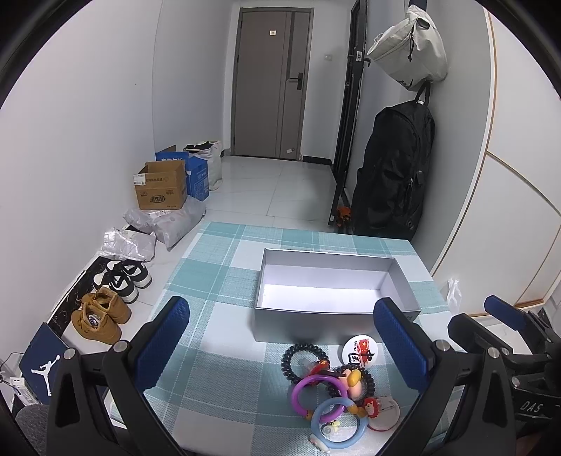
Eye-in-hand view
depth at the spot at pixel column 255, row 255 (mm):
356
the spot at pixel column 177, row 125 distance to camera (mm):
1310
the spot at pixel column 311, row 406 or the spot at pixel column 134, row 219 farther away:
spot at pixel column 134, row 219
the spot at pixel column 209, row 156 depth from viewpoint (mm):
1403
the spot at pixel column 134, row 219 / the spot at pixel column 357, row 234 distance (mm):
1071
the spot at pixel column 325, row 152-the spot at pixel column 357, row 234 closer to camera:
spot at pixel column 357, row 234
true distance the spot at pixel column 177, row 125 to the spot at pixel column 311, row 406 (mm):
1721
